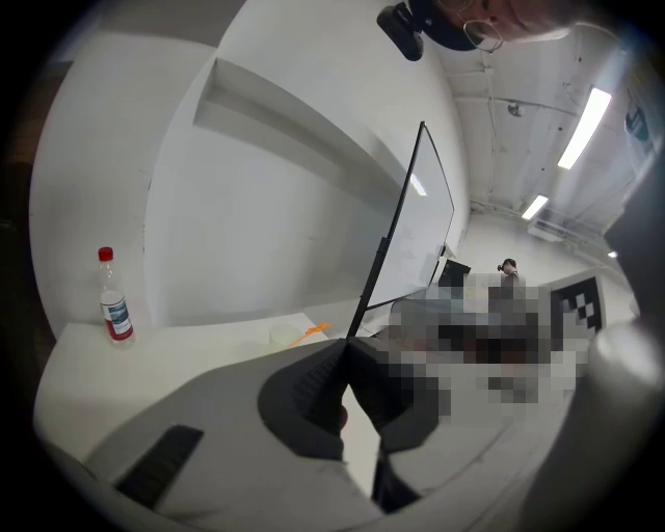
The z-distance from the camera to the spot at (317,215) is 28.6 inches.
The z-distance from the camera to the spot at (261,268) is 23.8 inches.
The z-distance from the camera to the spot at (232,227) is 18.8 inches.
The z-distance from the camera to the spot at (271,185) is 20.9 inches.
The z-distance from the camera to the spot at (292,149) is 20.9 inches.
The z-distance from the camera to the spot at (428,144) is 24.6 inches.
